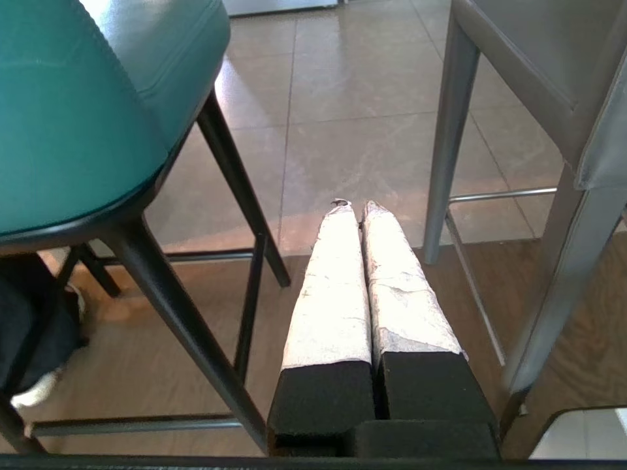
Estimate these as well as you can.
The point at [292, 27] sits 207.5 cm from the camera.
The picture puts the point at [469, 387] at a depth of 7.2 cm.
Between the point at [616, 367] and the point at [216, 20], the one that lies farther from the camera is the point at [616, 367].
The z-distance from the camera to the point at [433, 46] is 176.9 cm.
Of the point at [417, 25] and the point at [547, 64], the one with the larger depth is the point at [417, 25].
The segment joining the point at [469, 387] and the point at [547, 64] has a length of 39.2 cm.
